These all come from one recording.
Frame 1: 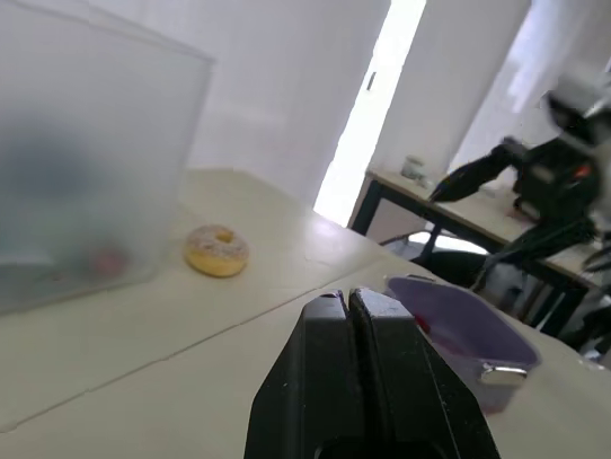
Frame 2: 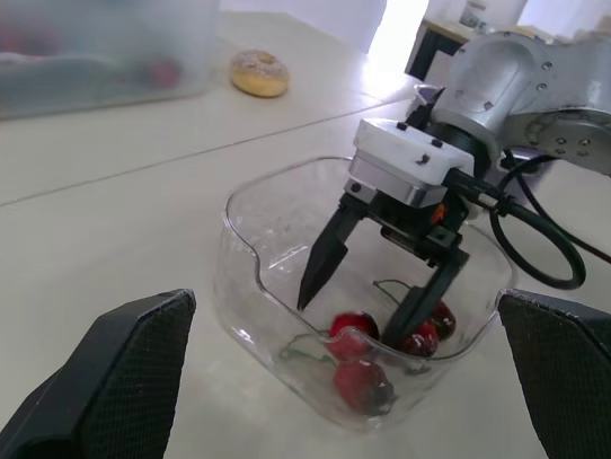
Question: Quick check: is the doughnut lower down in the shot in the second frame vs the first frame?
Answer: No.

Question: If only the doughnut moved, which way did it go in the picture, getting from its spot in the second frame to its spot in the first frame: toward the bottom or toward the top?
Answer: Toward the bottom.

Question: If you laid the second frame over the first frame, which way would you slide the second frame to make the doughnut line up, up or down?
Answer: Down.

